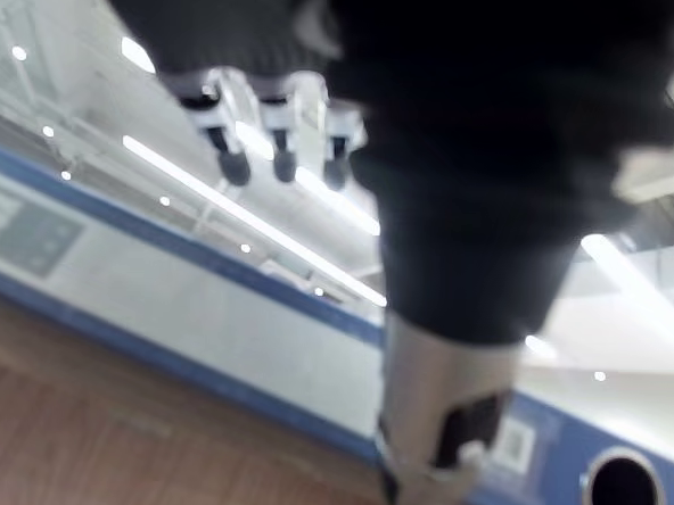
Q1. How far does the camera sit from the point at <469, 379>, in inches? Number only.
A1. 3.0

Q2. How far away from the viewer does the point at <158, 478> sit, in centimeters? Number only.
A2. 12.1

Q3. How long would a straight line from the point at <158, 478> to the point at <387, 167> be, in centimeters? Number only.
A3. 13.5

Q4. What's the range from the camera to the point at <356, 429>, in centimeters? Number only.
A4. 13.9

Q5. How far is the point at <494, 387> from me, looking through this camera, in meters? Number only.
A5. 0.077

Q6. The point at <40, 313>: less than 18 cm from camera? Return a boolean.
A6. true

